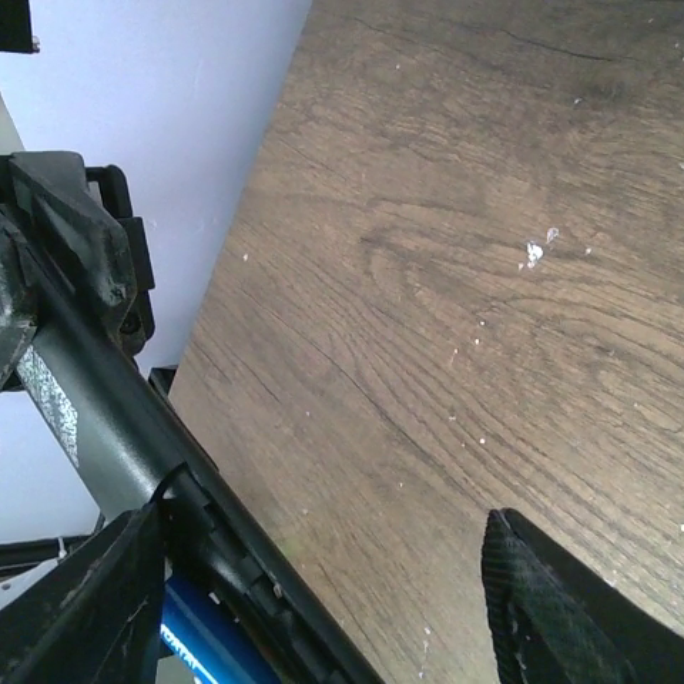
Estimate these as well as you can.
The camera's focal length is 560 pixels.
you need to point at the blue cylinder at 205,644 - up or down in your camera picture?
down
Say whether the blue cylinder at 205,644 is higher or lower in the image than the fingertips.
lower
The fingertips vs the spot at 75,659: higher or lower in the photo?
higher
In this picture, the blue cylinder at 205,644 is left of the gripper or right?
left
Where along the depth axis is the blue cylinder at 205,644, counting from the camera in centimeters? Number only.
9.7
